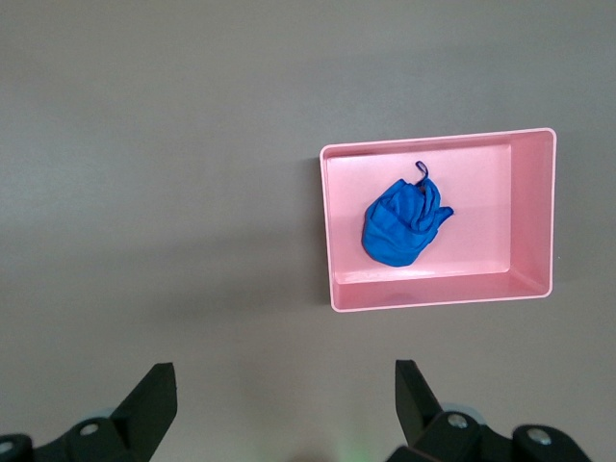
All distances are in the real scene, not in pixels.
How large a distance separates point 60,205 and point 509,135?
72.7 centimetres

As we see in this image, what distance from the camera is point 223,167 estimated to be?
24.32 inches

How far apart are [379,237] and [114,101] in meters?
0.49

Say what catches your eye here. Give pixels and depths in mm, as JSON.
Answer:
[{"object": "pink bin", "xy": [533, 211], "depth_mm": 558}]

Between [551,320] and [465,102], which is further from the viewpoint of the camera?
[551,320]

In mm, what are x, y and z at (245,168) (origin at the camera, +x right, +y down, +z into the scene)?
(-106, -105, 617)

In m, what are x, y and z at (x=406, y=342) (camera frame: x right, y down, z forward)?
(0.171, 0.195, 0.660)

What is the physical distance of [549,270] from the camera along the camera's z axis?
53.6cm

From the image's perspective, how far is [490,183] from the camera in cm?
61.0

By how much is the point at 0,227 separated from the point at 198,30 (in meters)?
0.48

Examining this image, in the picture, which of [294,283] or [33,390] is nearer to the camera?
[294,283]

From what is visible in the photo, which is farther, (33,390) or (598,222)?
(33,390)

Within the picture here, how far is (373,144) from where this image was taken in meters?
0.52

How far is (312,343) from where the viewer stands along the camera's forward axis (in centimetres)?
66.5

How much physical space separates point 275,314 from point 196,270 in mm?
157

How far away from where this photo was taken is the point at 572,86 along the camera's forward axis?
1.911 feet

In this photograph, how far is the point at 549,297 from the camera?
2.103ft

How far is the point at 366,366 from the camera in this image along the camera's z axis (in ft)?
2.20
